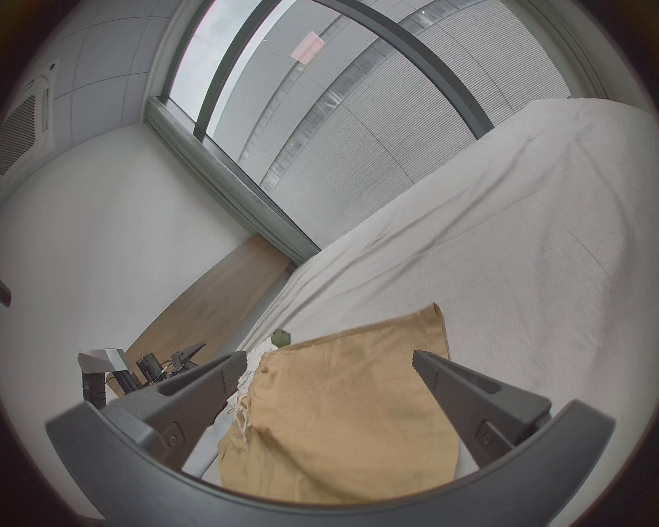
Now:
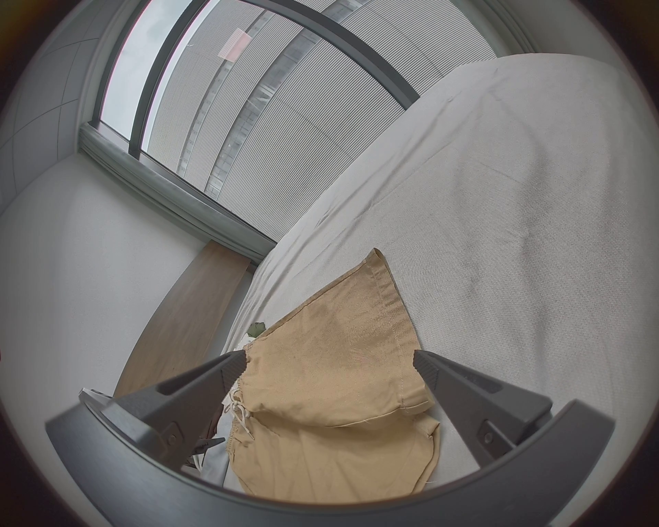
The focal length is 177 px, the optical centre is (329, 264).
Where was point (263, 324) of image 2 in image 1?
[288, 336]
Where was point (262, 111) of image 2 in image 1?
[328, 116]
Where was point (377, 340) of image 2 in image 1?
[413, 416]
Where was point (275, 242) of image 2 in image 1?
[318, 249]
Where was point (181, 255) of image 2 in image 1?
[225, 241]
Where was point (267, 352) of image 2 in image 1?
[286, 370]
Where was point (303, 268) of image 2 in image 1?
[344, 291]
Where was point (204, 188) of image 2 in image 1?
[260, 181]
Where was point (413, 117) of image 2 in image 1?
[487, 150]
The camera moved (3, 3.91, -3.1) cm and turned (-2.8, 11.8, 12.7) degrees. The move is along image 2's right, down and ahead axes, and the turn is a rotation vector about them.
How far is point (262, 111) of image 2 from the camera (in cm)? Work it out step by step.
Match in image 1: (328, 116)
Lens distortion: too large to triangulate
Depth ≈ 82.0 cm
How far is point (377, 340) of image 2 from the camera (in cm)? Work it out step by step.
Match in image 1: (413, 416)
Lens distortion: too large to triangulate
Depth ≈ 18.6 cm
